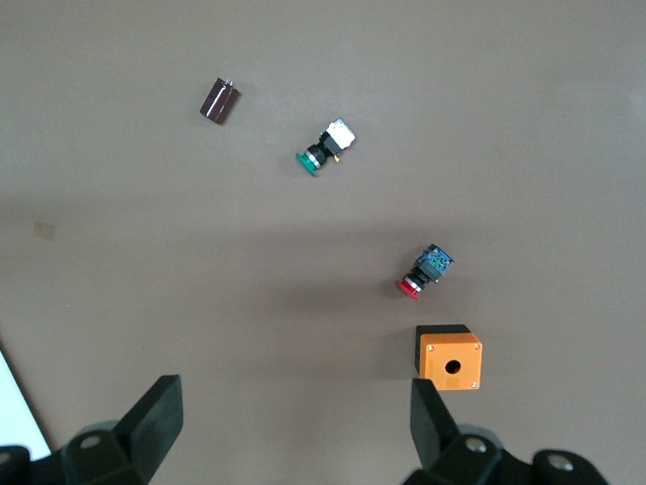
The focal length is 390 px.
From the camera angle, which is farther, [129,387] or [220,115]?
[129,387]

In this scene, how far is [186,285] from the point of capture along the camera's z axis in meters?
0.58

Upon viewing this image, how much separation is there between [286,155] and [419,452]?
1.494 ft

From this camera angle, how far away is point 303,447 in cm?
63.4

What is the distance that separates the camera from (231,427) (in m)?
0.63

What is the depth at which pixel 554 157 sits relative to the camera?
1.766 ft

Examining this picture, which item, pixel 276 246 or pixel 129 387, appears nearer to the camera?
pixel 276 246

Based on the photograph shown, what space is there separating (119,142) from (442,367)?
54.3 cm

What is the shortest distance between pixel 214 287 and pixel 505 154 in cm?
45.5

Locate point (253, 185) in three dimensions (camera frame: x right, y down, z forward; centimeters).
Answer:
(-10.0, -8.2, 54.6)

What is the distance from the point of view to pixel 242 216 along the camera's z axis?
21.85 inches

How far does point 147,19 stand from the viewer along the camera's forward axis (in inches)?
19.74

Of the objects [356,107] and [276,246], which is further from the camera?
[276,246]

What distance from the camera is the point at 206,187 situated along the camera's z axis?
0.55 m

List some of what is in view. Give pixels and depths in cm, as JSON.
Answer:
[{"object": "orange box", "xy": [450, 356], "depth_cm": 53.7}]

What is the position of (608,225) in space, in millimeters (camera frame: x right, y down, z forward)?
(408, -26, 558)

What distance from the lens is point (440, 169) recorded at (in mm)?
542

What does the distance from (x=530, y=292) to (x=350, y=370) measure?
0.29 metres
